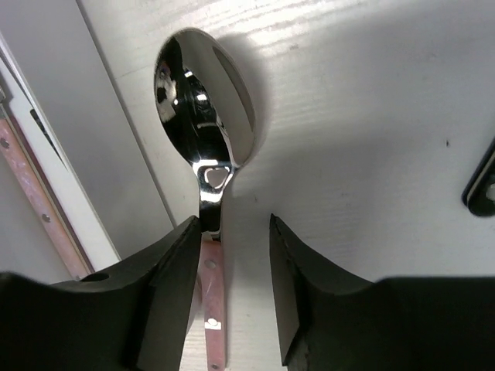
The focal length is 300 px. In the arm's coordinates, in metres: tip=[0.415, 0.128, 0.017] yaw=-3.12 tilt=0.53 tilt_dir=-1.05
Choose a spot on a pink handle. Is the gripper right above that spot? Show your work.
Pink handle: pixel (212, 254)
Spot straight below the gripper: (237, 219)
Gap right in the picture ≈ -0.012 m
Gap up in the picture ≈ -0.021 m
Picture right, in the arm's axes = (cos(yaw), sin(yaw)) = (cos(-3.12), sin(-3.12)) = (-1.000, -0.022)
Picture up, in the arm's axes = (-sin(yaw), cos(yaw)) = (0.022, -1.000)
Move = gap right × picture right + gap up × picture up = -0.012 × (-1.000, -0.022) + (-0.021) × (0.022, -1.000) = (0.012, 0.021) m
Target = tip + move = (0.415, 0.128) + (0.012, 0.021) = (0.427, 0.149) m
Length of the move = √(0.012² + 0.021²) = 0.024 m
Lined up (within 0.02 m)? 0.024 ≥ 0.02, so no
